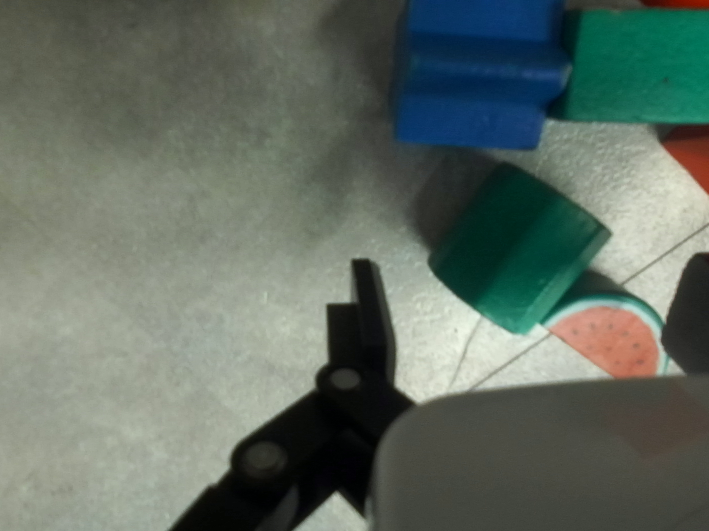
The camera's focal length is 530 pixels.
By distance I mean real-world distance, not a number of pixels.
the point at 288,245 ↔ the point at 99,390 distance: 9.5 centimeters
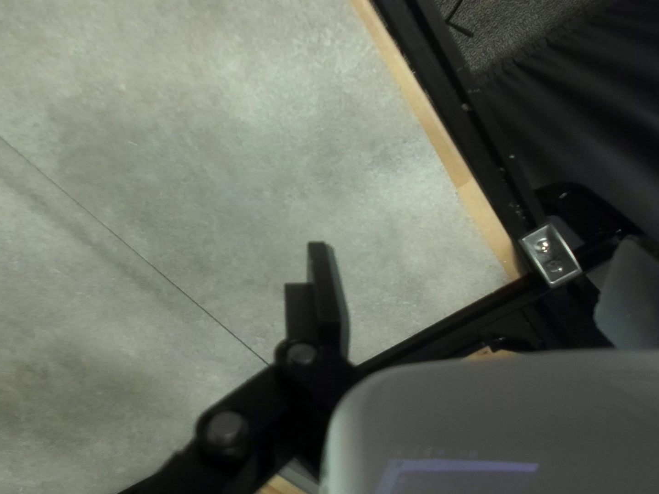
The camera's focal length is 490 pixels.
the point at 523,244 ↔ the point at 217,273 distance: 17.7 centimeters
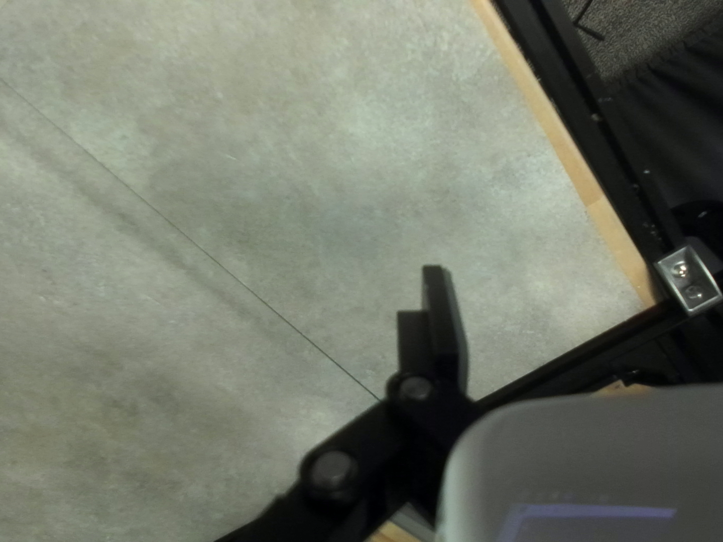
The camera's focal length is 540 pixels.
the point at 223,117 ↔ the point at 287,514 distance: 18.5 centimeters
